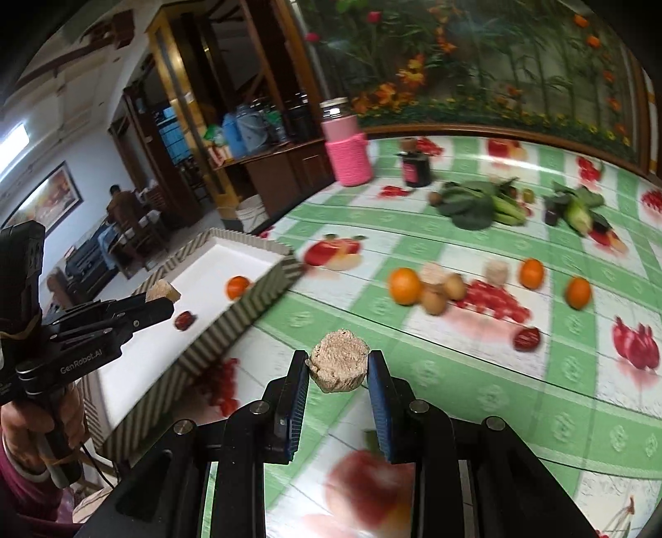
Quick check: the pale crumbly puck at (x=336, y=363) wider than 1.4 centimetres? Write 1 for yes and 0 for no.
1
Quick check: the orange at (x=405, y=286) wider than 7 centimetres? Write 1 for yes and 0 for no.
0
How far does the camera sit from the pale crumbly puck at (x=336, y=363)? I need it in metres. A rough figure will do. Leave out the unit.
0.11
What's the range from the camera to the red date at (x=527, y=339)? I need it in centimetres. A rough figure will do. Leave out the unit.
16
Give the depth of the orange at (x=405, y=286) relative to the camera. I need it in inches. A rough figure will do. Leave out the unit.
9
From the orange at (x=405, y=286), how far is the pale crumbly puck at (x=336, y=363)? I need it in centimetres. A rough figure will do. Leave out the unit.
13
